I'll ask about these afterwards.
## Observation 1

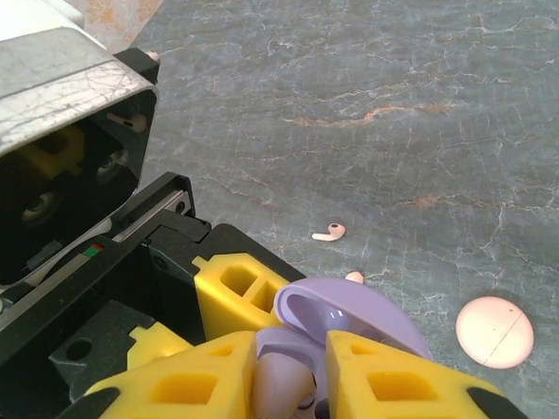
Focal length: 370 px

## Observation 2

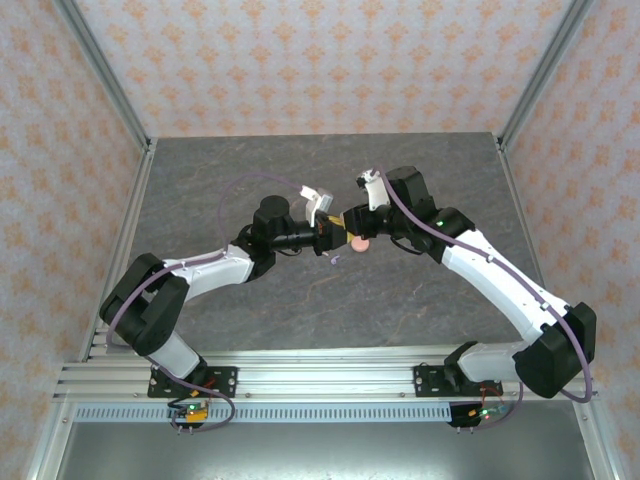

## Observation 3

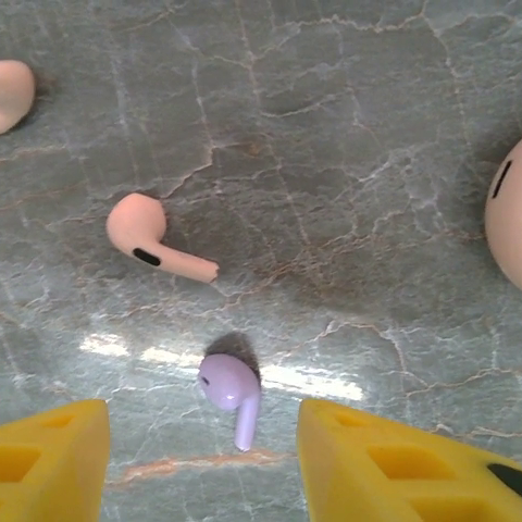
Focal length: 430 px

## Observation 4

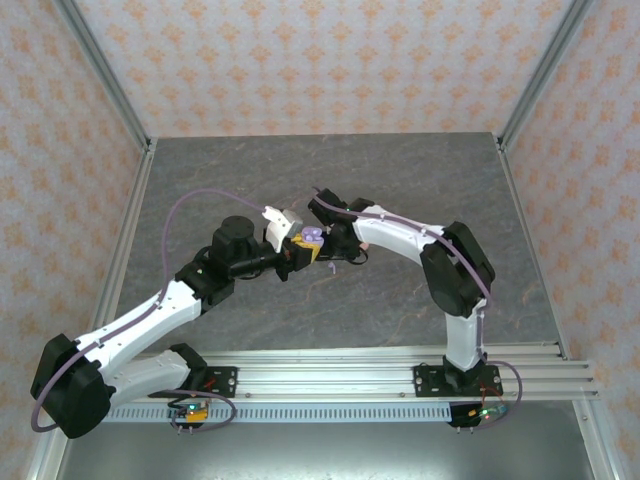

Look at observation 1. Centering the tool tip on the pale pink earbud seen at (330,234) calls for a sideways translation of 3.7 cm right.
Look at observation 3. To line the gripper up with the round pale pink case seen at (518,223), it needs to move 6.8 cm right.
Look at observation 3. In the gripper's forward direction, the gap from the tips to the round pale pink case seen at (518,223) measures 1.6 cm.
